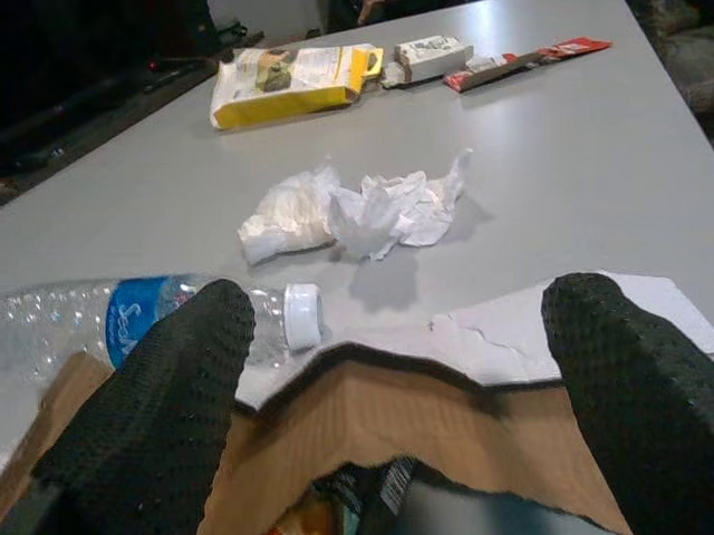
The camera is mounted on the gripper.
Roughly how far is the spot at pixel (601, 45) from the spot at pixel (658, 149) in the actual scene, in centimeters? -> 23.2
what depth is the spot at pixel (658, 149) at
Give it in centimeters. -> 28.8
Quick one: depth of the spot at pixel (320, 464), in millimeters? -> 133
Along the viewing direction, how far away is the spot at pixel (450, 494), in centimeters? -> 15.3
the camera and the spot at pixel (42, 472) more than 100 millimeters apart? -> No
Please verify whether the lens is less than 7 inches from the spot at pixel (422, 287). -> No
